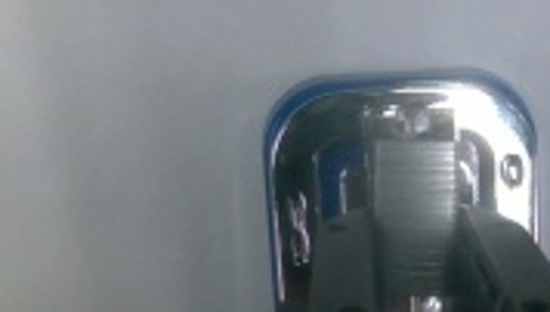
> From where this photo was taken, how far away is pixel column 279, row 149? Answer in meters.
0.136 m
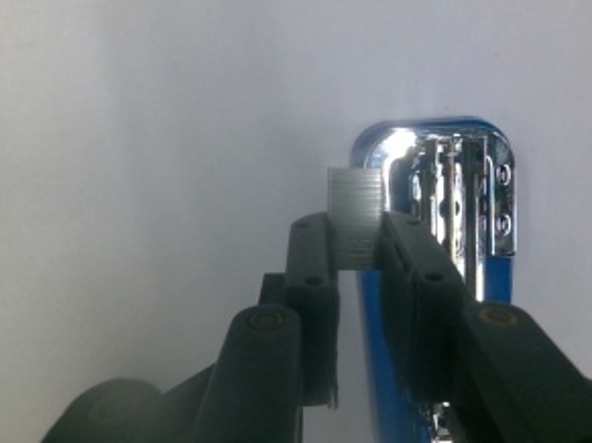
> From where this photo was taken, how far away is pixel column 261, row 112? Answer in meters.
0.168 m
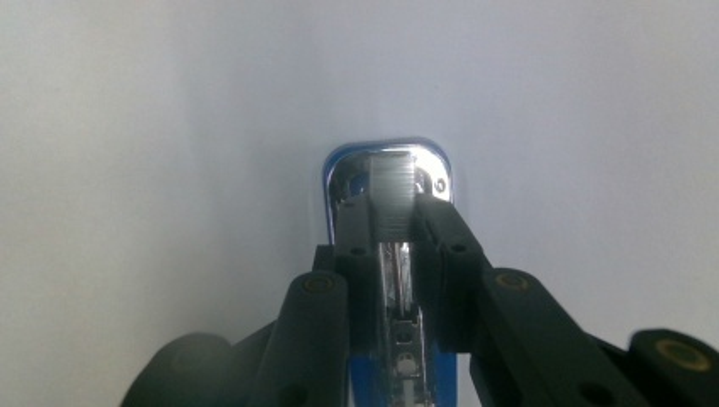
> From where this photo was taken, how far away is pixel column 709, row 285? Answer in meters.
0.177 m
